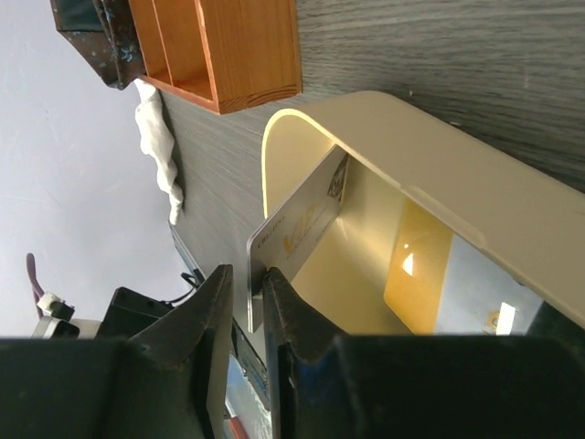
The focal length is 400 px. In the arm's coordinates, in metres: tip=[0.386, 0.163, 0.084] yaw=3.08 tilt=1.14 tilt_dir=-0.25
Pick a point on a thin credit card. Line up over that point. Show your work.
Thin credit card: pixel (286, 237)
Going straight down, the gripper lands at: (299, 253)
Gap right in the image ≈ -0.001 m
Gap up in the image ≈ 0.010 m
Image right, in the arm's axes = (cos(yaw), sin(yaw)) = (cos(3.08), sin(3.08)) = (-0.998, 0.062)
Image up, in the arm's axes = (-sin(yaw), cos(yaw)) = (-0.062, -0.998)
Move = gap right × image right + gap up × image up = -0.001 × (-0.998, 0.062) + 0.010 × (-0.062, -0.998) = (0.000, -0.010) m
Goal = tip + move = (0.386, 0.163) + (0.000, -0.010) = (0.386, 0.153) m
Distance to move = √(0.000² + (-0.010)²) = 0.010 m
Already lined up (within 0.02 m)? 0.010 < 0.02, so yes
